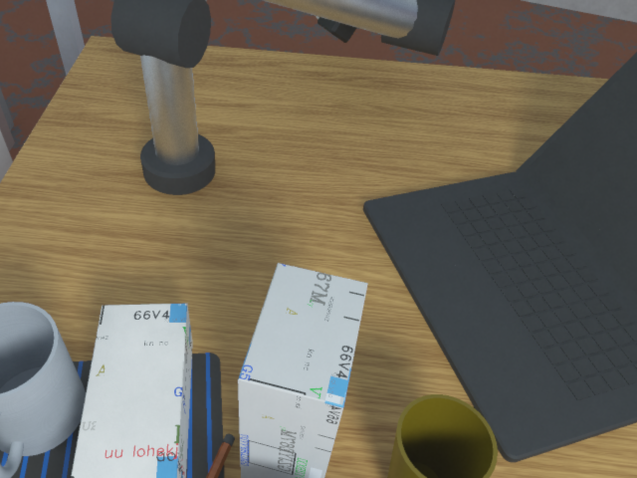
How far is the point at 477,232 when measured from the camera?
67.4 centimetres

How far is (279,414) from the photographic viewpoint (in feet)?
1.202

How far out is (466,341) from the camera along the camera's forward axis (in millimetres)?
572

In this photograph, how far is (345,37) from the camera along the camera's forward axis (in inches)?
33.30

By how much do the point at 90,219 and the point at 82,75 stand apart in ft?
1.011

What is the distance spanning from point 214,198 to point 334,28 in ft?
1.070

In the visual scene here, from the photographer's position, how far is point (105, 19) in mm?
2149

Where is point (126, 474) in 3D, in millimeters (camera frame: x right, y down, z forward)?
(-137, 168, 402)

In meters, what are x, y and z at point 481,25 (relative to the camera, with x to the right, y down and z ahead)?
(0.644, -0.848, 2.333)

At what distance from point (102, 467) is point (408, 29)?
1.939 feet

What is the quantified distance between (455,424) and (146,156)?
456 millimetres

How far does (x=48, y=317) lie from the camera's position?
0.440 metres

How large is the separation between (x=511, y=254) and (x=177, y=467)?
0.426 m

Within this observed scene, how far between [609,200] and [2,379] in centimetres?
64.8

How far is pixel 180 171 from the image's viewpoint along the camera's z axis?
0.666 metres

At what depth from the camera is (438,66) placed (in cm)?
93.4

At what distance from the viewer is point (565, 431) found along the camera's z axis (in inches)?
20.43

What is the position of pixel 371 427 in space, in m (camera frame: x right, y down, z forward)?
(0.047, 0.168, 0.515)
